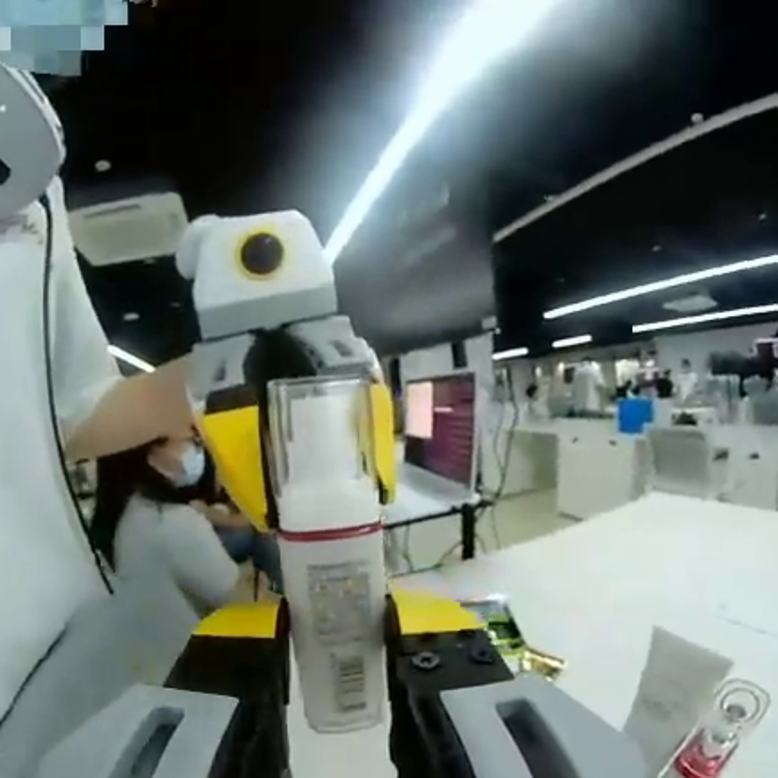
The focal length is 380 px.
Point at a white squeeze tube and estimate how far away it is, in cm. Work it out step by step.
Location: (327, 496)
Endpoints: (281, 559), (382, 550)
Size in the image = √((382 − 281)² + (559 − 550)²) = 101 px
True size ≈ 2.7 cm
Distance = focal length × true size ÷ size in the image = 380 × 2.7 ÷ 101 = 10.2 cm
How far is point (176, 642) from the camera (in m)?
0.270
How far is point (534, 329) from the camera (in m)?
4.802
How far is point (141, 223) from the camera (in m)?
2.190
